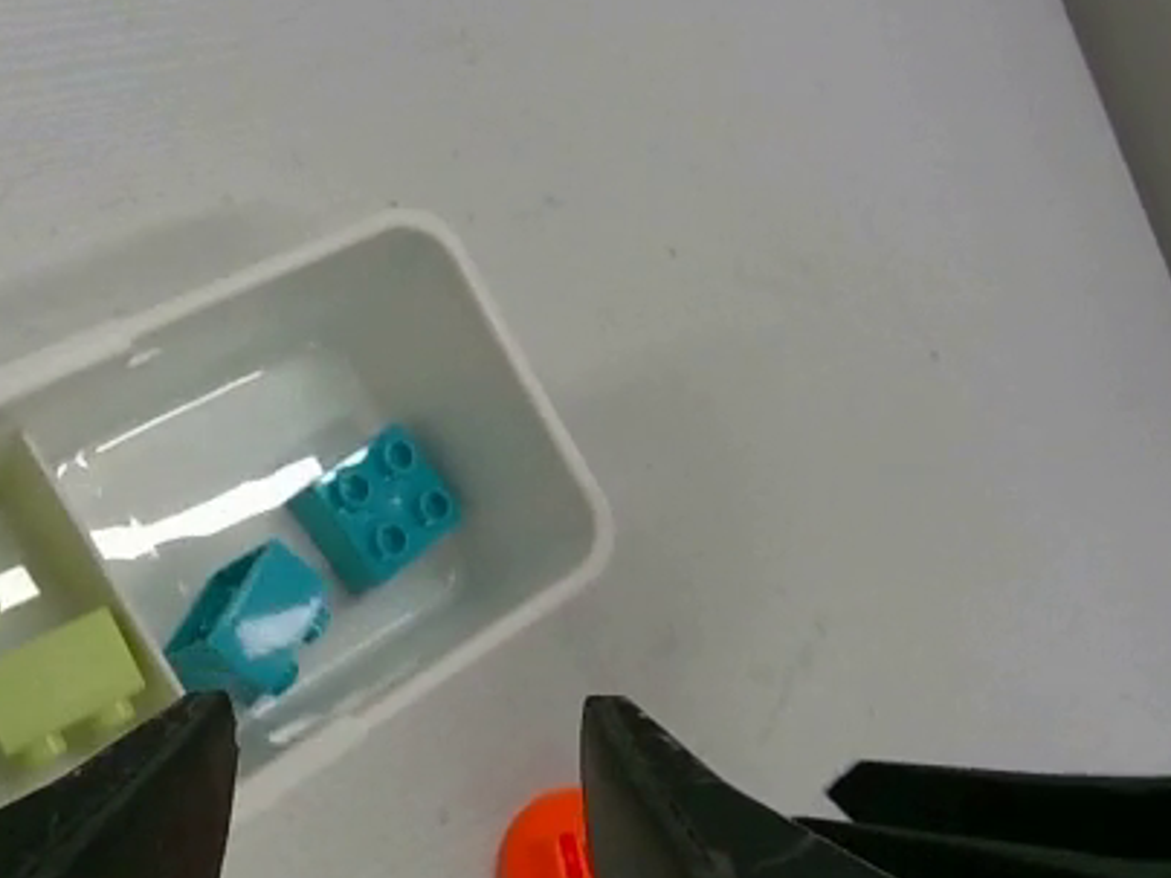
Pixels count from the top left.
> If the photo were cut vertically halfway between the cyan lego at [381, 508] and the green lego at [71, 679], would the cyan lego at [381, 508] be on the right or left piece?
Right.
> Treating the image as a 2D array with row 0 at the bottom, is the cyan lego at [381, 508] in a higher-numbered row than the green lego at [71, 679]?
Yes.
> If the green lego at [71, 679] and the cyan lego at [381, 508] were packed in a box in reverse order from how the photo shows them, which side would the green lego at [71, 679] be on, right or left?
Right.
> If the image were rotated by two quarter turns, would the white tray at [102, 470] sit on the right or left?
Right.
